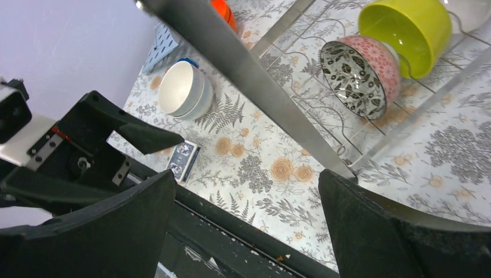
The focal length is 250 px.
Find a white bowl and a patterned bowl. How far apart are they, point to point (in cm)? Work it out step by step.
White bowl: pixel (200, 109), depth ≈ 53.4 cm
Patterned bowl: pixel (345, 61), depth ≈ 35.5 cm
Offset in the image plane ≈ 24.5 cm
Depth offset = 53.4 - 35.5 = 17.9 cm
Straight-line distance = sqrt(offset in the image plane^2 + depth offset^2) = sqrt(24.5^2 + 17.9^2) = 30.3 cm
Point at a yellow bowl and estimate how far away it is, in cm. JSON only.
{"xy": [408, 23], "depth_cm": 28.7}
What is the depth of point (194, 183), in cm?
53.6
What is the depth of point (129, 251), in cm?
9.1
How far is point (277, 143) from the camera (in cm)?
45.7
